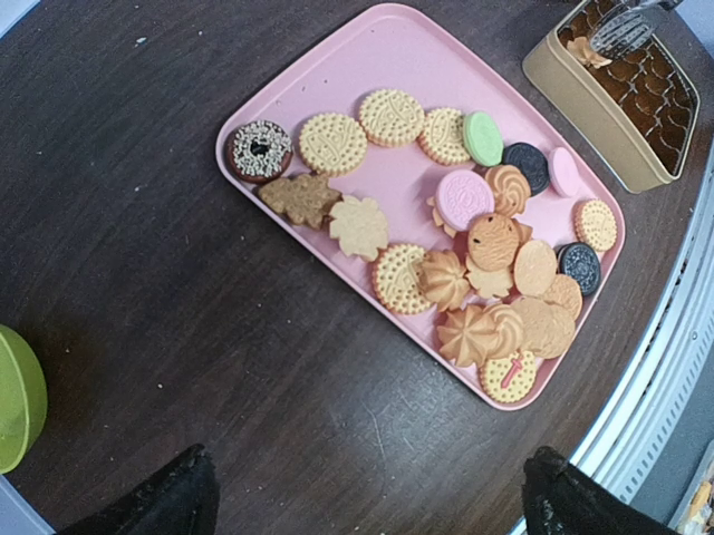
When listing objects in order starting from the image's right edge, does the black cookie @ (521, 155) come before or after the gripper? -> Before
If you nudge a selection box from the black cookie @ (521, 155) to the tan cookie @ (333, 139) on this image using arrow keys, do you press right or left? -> Left
